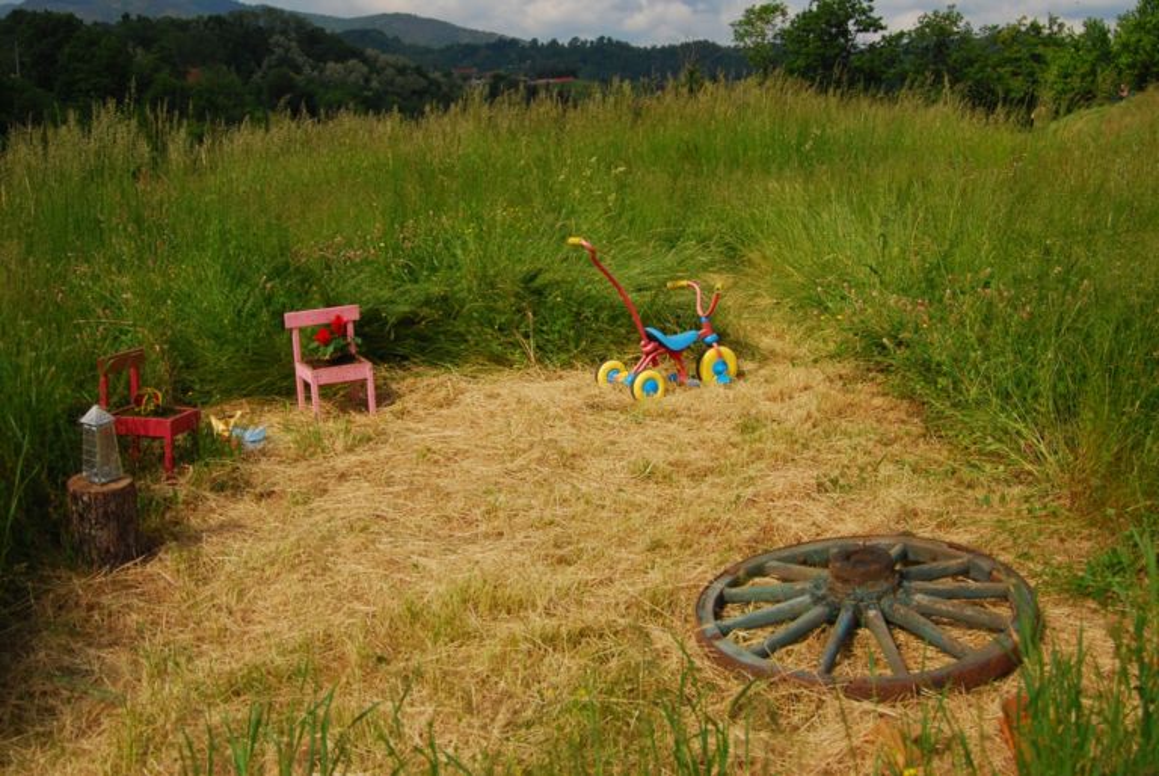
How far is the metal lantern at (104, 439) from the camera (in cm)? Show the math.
Endpoints: (91, 406), (105, 484)
Actual size ≈ 25.8 cm
Apparent size = √((105 − 91)² + (484 − 406)²) = 79 px
Focal length ≈ 1160 px
Depth = focal length × actual size / apparent size = 1160 × 25.8 / 79 = 378.8 cm
